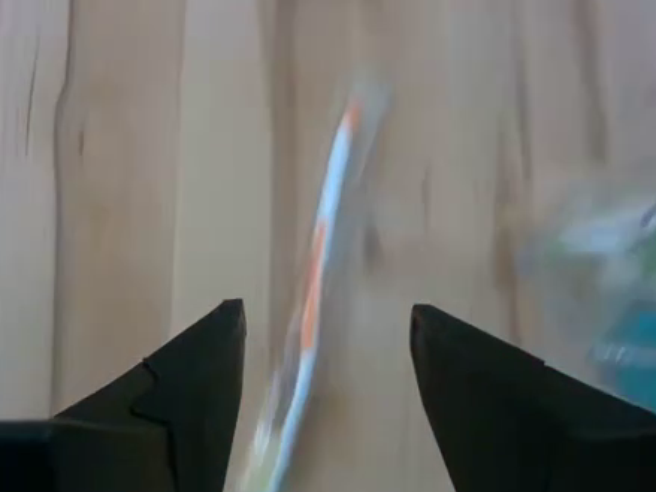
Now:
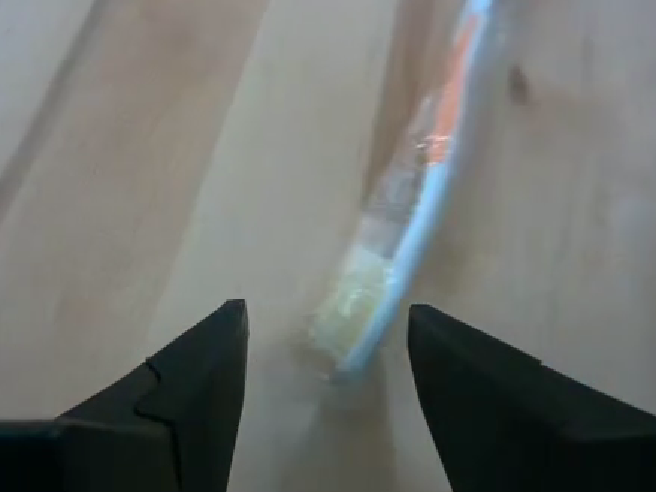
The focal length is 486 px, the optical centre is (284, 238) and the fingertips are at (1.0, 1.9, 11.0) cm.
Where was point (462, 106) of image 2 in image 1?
[319, 299]
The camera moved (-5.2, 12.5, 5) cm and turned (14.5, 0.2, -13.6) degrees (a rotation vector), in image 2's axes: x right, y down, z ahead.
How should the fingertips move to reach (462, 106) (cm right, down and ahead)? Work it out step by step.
Match in image 1: (319, 299)
Lens distortion: small
With the camera's turn undone = (319, 299) rotated by (-14.5, -0.2, 13.6) degrees = (288, 437)
Disparity in y = 437 - 106 = 331 px
Pixels from centre = 437 - 238 = 199 px
Depth = (focal length * move down - pixels from centre * move ahead) / disparity = (486 * 12.5 - 199 * 5) / 331 = (6075 - 995) / 331 = 5080 / 331 = 15.3 cm
Right of the camera = (x - centre x) * depth / focal length = (462 - 284) * 15.3 / 486 = 5.6 cm
Down from the camera = (y - centre y) * depth / focal length = (106 - 238) * 15.3 / 486 = -4.2 cm
Offset = (right, down, depth) - fingertips = (5.6, -4.2, 15.3) - (1.0, 1.9, 11.0) = (4.6, -6.1, 4.3) cm
Between the fingers? no
